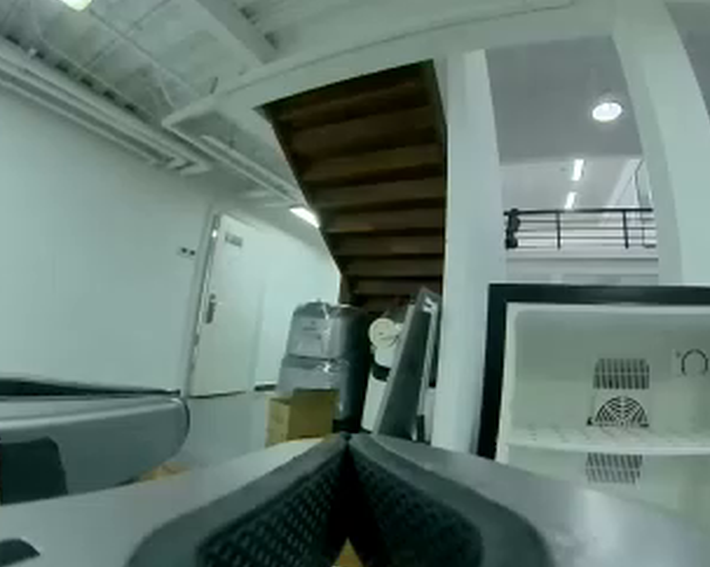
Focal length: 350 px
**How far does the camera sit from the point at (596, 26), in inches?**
~60.6 in

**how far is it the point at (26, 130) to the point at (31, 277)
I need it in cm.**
~134.7 cm

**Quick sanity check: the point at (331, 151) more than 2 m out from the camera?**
yep

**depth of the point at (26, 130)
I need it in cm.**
~229.8 cm

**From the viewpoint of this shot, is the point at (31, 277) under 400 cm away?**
yep

